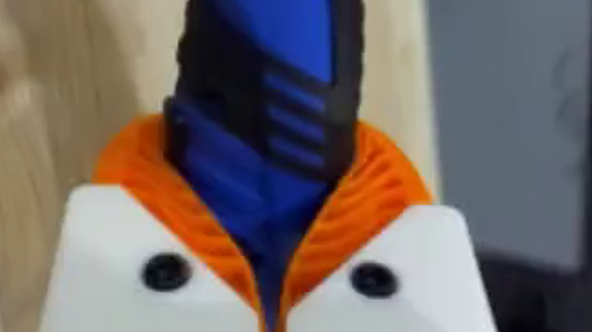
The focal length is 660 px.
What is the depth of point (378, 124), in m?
0.447
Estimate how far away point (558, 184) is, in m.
1.291
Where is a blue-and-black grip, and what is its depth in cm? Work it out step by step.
Location: (260, 57)
Edges: (164, 112), (356, 110)
Size in the image = sqrt((356 - 164)^2 + (112 - 110)^2) = 192 px
Physical size: about 4.7 cm
Distance from the camera = focal length * physical size / size in the image = 660 * 4.7 / 192 = 16.2 cm
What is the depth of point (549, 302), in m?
2.346
